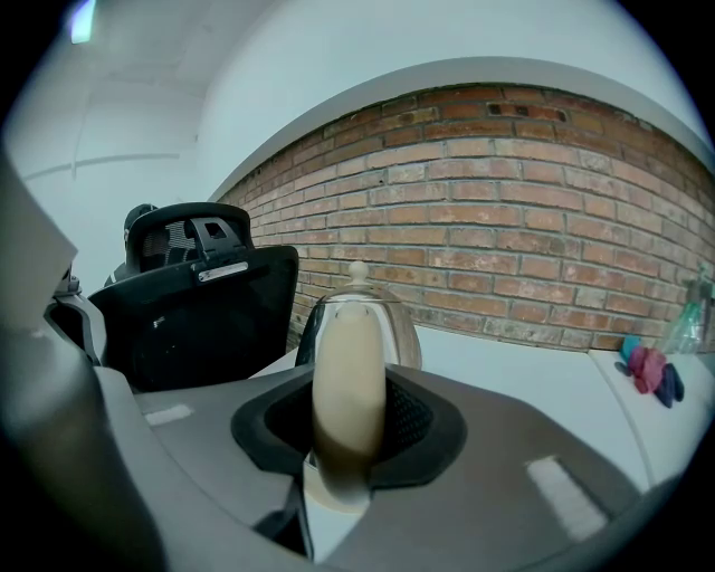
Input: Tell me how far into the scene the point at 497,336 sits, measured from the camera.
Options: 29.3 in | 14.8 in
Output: 14.8 in
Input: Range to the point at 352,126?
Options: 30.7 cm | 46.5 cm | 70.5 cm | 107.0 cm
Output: 46.5 cm
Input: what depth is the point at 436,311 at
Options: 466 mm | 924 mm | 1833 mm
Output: 466 mm
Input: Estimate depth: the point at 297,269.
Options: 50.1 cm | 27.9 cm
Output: 50.1 cm
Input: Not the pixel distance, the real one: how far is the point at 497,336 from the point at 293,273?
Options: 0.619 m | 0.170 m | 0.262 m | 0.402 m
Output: 0.619 m
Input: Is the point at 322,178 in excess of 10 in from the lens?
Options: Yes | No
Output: Yes
